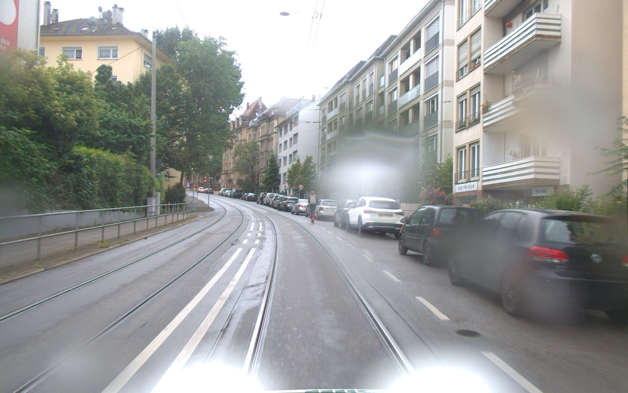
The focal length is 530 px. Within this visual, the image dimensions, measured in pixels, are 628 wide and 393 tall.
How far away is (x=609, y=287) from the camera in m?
6.80

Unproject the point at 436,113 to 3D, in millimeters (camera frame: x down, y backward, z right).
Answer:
(-5665, -39165, 8692)

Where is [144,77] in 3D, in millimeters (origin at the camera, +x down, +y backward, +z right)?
(-10910, -52305, -17346)

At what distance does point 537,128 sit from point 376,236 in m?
8.73

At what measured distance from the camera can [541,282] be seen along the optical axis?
7032 millimetres

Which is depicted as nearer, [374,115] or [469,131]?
[469,131]

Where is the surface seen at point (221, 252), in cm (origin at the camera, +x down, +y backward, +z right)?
(151, -1423, -262)

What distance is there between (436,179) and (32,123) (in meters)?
26.0

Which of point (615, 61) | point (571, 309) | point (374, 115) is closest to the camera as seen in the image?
point (571, 309)

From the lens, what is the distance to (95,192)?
69.4 ft

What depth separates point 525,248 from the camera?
7.37m

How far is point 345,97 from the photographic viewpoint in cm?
6753

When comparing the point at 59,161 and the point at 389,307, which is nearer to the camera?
the point at 389,307

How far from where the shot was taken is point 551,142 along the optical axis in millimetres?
21868

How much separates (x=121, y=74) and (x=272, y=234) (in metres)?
40.6

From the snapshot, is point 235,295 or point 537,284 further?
point 235,295

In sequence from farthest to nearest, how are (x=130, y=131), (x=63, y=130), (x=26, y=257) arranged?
(x=130, y=131), (x=63, y=130), (x=26, y=257)

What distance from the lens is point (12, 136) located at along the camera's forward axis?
1469 centimetres

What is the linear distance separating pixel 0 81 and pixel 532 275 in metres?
12.8

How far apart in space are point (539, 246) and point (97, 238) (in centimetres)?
1363

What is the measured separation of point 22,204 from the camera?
15.1m

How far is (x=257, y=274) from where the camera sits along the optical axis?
10.3m

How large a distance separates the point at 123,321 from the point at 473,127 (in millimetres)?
23624
